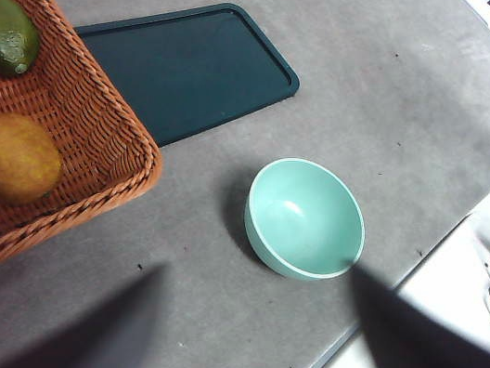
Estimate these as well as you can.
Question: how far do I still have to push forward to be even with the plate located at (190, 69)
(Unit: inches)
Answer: Around 15.8 inches

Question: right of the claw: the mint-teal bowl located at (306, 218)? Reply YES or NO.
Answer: YES

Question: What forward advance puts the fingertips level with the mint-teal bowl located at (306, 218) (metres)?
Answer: Around 0.294 metres

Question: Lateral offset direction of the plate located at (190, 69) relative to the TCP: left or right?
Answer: Left

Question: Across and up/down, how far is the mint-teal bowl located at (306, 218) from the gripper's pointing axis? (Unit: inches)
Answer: Right 2.0 inches / down 5.2 inches

